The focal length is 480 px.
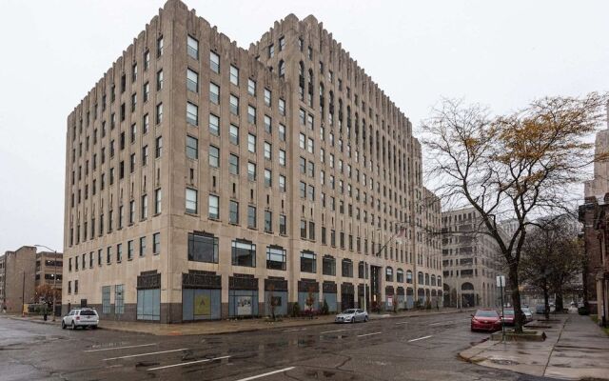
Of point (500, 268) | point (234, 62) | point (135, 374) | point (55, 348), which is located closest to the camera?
point (135, 374)

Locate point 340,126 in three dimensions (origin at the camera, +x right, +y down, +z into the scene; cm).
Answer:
(517, -931, 7019)

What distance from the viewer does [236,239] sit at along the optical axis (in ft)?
156

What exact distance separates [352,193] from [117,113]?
34110 millimetres

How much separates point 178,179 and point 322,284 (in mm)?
25798

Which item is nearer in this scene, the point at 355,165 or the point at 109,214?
the point at 109,214

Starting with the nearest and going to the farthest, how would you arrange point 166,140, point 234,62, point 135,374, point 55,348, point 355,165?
point 135,374
point 55,348
point 166,140
point 234,62
point 355,165

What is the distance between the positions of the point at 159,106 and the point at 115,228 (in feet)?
46.0

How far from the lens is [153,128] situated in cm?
4512

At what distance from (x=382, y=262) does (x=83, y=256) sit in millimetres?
44537

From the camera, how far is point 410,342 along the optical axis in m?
23.4

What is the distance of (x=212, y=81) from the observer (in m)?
47.5

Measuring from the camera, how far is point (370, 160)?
78500 millimetres

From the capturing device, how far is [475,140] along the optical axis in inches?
1000

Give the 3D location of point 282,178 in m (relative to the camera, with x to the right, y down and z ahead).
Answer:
(-2.60, -1.38, 56.22)

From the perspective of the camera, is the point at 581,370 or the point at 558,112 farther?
the point at 558,112

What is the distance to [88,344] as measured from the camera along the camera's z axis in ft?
78.3

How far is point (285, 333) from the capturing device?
2969cm

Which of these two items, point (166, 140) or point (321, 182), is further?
point (321, 182)

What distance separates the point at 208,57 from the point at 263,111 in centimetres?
922

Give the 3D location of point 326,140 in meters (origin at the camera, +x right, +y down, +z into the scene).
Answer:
(3.04, -6.79, 65.75)

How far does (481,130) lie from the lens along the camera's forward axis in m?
25.7

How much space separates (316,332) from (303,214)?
93.9 feet
